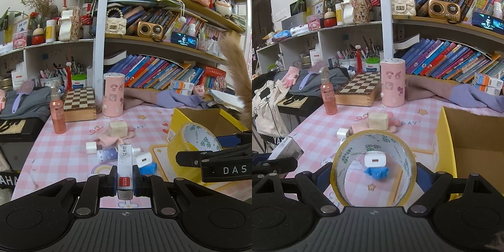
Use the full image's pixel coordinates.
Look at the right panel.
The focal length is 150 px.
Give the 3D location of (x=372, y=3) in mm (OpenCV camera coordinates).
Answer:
(-23, -601, 576)

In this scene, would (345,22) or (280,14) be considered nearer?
(345,22)

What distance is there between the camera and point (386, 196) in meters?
0.282

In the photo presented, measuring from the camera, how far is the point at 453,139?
1.177ft

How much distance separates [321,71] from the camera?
43.1 cm

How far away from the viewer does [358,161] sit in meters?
0.356

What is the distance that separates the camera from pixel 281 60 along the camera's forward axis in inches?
37.83

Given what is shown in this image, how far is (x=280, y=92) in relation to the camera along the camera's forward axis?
665mm

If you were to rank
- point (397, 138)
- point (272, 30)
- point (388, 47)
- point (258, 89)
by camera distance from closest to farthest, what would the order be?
1. point (397, 138)
2. point (388, 47)
3. point (258, 89)
4. point (272, 30)

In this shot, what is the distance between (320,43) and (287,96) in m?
0.366

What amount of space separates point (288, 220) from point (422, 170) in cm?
10.1

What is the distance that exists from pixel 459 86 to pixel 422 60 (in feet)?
0.730

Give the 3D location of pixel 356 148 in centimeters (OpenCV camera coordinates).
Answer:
(-2.1, 2.3, 15.1)

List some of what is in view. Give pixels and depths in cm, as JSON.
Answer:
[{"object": "yellow cardboard box", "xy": [480, 155], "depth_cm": 34.3}, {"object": "white charger plug", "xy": [374, 159], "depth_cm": 30.5}]

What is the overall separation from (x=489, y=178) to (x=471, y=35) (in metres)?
0.704

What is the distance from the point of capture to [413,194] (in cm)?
28.2

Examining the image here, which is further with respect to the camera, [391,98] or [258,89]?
[258,89]

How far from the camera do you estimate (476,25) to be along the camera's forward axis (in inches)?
17.23
